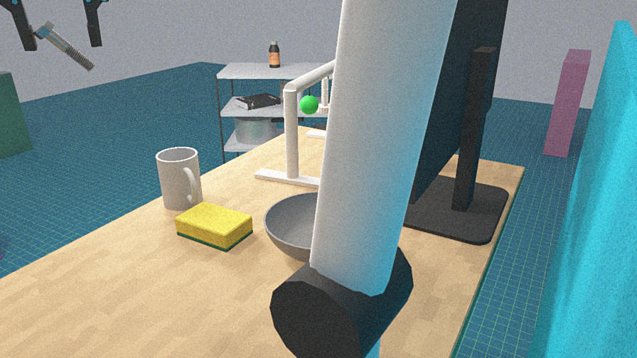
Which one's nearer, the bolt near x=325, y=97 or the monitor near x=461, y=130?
monitor

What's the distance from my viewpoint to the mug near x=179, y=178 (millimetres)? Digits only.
779

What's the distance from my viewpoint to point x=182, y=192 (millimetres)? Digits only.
792

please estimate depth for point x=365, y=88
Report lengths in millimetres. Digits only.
256

